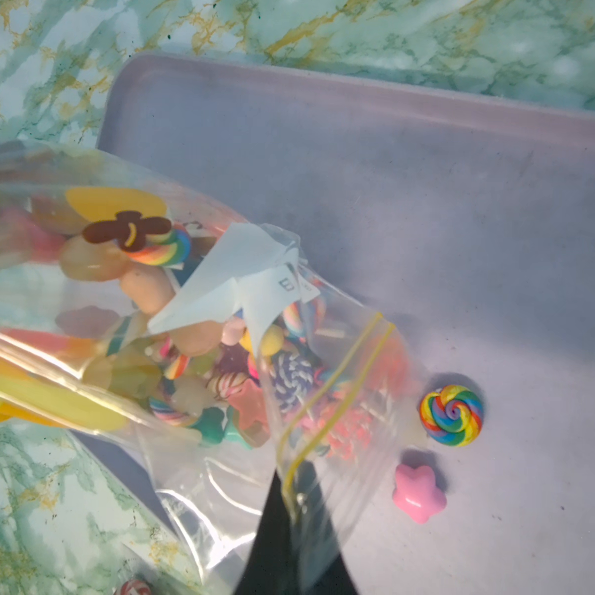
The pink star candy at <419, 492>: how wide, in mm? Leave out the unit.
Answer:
21
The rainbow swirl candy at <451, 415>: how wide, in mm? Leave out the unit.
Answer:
27
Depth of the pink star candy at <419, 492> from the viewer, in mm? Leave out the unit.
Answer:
153
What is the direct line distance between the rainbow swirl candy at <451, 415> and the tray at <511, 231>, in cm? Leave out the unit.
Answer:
8.1
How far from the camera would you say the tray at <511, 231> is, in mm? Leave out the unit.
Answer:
148
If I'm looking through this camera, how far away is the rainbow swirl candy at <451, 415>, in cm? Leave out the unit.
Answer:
15.0
